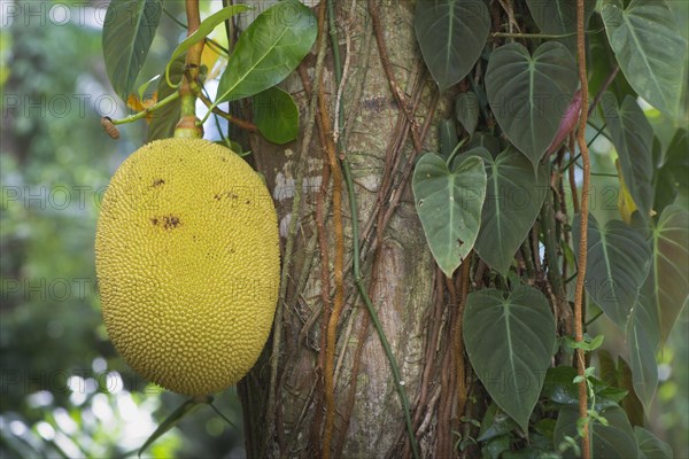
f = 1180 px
Prompt: I need the width of the green leaf near column 510, row 345.
Response: 0.4 ft

Prompt: What is the distance between the camera and the yellow jackfruit near column 187, row 265?
Response: 4.9 ft

Prompt: The green stem near column 148, row 109, length end to end?
Response: 0.3 ft

Prompt: Edge to edge, how wide is the yellow jackfruit near column 187, row 265?
Response: 0.8 ft

